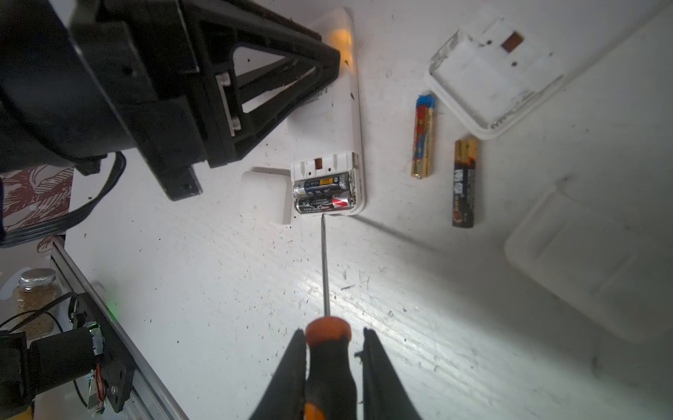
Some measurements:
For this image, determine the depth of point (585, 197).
10.4 cm
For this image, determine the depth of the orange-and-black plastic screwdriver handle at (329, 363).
8.1 cm
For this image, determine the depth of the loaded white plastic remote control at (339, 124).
14.8 cm
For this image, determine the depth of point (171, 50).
8.1 cm
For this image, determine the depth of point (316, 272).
17.3 cm
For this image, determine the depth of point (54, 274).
46.7 cm
